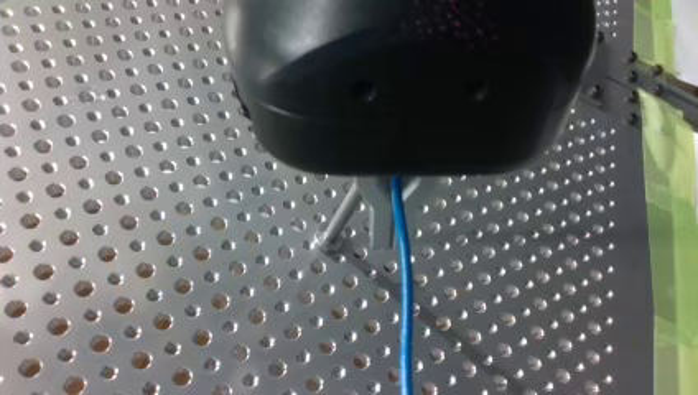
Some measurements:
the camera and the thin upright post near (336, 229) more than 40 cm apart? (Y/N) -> N
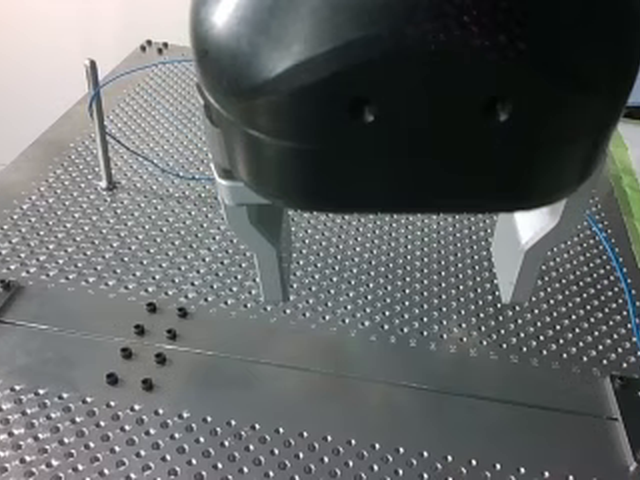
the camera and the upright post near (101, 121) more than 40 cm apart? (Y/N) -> Y
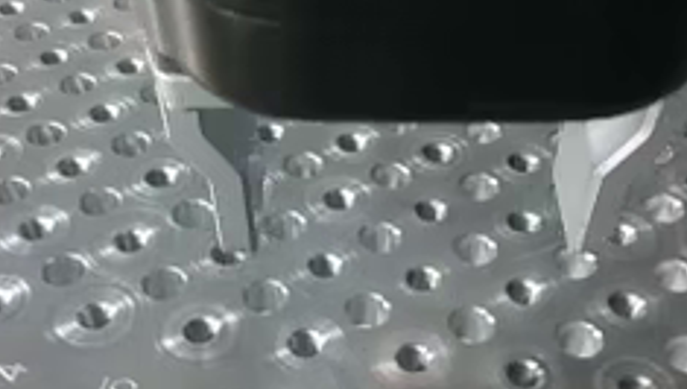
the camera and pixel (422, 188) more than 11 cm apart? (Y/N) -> Y
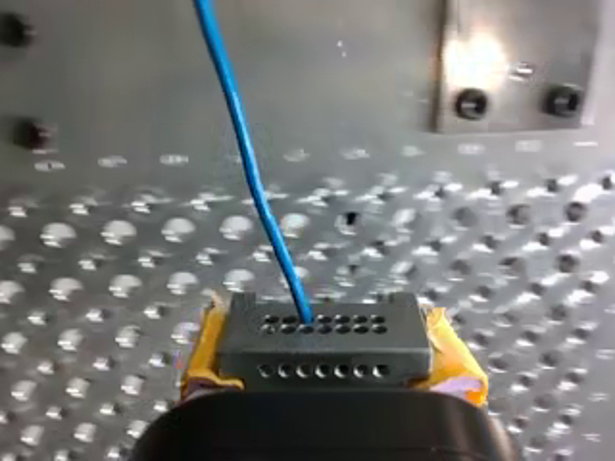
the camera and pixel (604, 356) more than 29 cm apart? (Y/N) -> N
